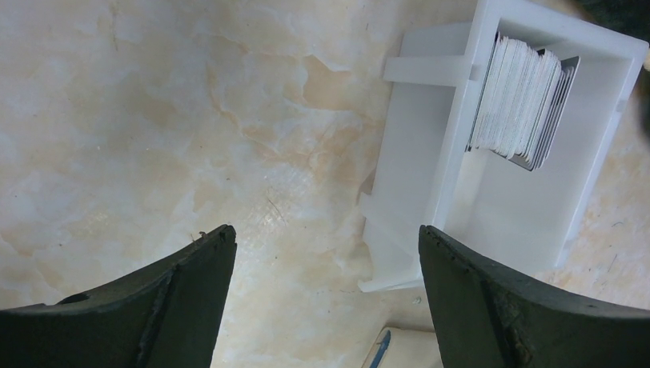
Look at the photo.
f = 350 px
Is the spot at [198, 61] in front of the spot at [383, 362], as seen from the camera?
A) No B) Yes
Answer: B)
Range to the spot at [71, 25]?
A) 6.3in B) 13.0in
Answer: A)
How distant is the spot at [198, 61] from the spot at [630, 234]?
A) 19.1in B) 34.9in
Answer: A)
Please estimate how far the spot at [335, 357] lies from the spot at [383, 362].
A) 2.0in B) 4.0in
Answer: A)
Less than 20in from the camera: is that where the spot at [23, 91] is?
A) No B) Yes
Answer: B)
